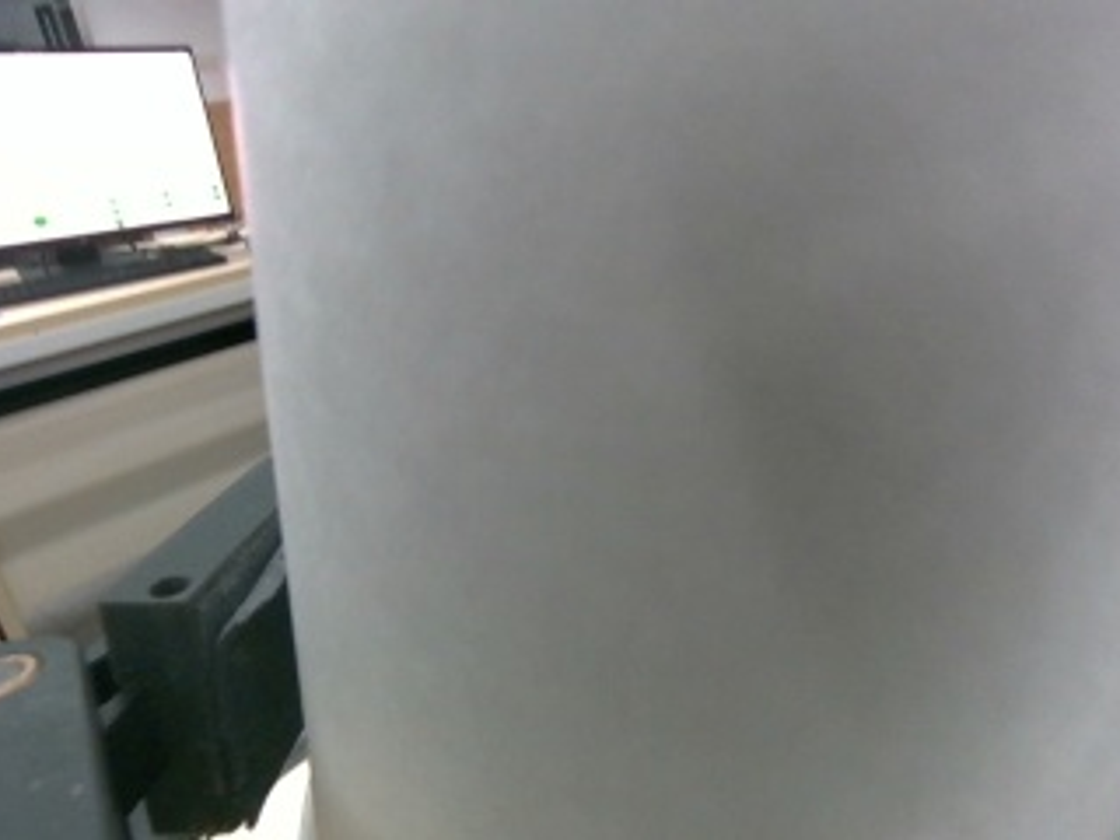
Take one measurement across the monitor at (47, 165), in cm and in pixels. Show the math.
True size ≈ 34.6 cm
Edge pixels: (46, 55), (49, 244)
Size in the image = √((49 - 46)² + (244 - 55)²) = 189 px
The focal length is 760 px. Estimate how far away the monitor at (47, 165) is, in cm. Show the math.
Distance from the camera = focal length · true size / size in the image = 760 · 34.6 / 189 = 139.1 cm
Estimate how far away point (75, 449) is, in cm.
134.3
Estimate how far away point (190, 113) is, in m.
1.600
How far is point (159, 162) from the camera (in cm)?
157.7
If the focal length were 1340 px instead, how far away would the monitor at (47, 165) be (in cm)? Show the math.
Distance from the camera = focal length · true size / size in the image = 1340 · 34.6 / 189 = 245.3 cm
